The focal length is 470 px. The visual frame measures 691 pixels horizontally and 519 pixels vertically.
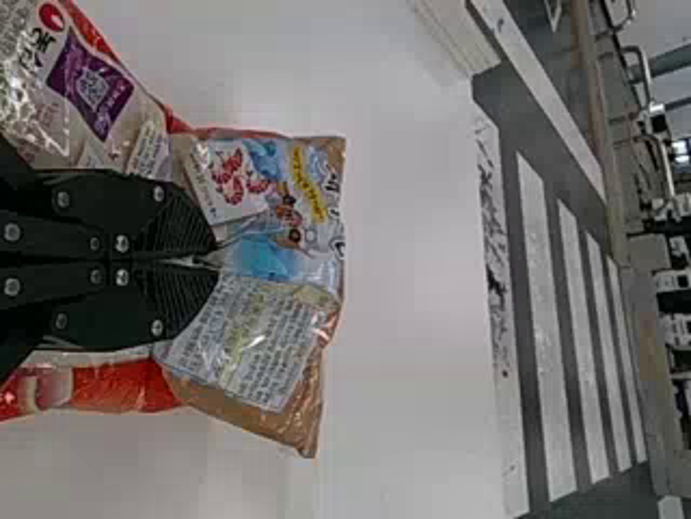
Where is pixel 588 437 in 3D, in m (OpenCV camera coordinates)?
(1.797, 1.319, 3.389)

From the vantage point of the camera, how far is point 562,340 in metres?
3.30

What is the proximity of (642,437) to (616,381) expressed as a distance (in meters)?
1.09

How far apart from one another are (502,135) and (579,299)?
1.73 m

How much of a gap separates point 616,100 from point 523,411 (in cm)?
653.6

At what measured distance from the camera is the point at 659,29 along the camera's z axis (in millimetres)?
10665

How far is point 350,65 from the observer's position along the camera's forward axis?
40.9cm

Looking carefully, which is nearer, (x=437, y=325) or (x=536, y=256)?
(x=437, y=325)

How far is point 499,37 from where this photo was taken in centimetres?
346.6

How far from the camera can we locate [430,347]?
1.380ft

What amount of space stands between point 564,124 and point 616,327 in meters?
2.25

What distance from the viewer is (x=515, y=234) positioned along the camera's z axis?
293.6 cm

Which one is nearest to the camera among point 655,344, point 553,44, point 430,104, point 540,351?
point 430,104

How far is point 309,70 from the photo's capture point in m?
0.36

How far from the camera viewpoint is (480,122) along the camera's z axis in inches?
110.57

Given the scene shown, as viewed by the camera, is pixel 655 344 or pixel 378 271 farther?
pixel 655 344

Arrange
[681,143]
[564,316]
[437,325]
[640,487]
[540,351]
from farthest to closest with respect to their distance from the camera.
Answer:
[681,143] > [640,487] > [564,316] > [540,351] > [437,325]

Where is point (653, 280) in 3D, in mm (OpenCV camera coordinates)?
(4842, 324, 7165)

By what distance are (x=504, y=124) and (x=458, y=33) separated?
2840 mm

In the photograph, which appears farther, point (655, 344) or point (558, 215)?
point (655, 344)

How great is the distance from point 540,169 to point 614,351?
2.26 m

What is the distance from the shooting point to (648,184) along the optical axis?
9.09 m

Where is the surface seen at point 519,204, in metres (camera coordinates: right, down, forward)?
(1.165, -0.369, 3.095)
